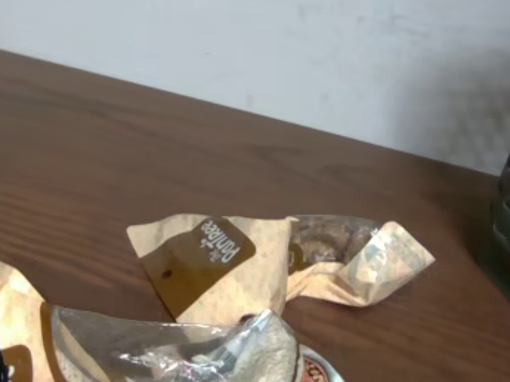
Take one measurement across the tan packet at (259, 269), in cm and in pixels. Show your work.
Actual size ≈ 18.9 cm
Opposite edges: (145, 269), (422, 269)
Apparent size = 422 - 145 = 277 px
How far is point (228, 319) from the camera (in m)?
0.281
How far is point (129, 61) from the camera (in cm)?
61.0
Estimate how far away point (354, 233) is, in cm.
34.6
